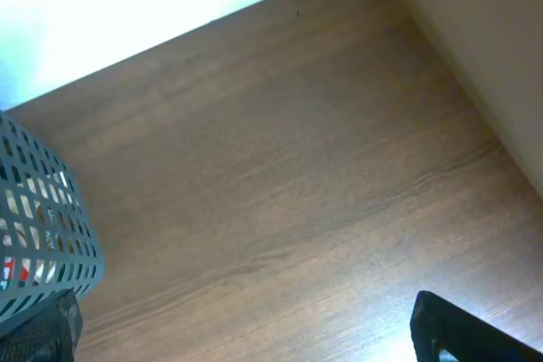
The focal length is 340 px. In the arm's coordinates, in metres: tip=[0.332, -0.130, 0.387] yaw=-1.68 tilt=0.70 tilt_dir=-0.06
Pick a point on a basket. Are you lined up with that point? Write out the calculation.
Basket: pixel (41, 235)
Where the gripper would land if lowered vertically: (259, 282)
Offset right in the image ≈ -0.203 m
Offset up in the image ≈ 0.045 m
Image right, in the arm's axes = (cos(yaw), sin(yaw)) = (cos(-1.68), sin(-1.68)) = (-0.109, -0.994)
Image up, in the arm's axes = (-sin(yaw), cos(yaw)) = (0.994, -0.109)
Move = offset right * image right + offset up * image up = -0.203 * (-0.109, -0.994) + 0.045 * (0.994, -0.109) = (0.067, 0.197) m
Target = tip + move = (0.332, -0.130) + (0.067, 0.197) = (0.399, 0.067) m
Length of the move = sqrt(0.067^2 + 0.197^2) = 0.208 m
Lined up (within 0.02 m)? 0.208 >= 0.02, so no
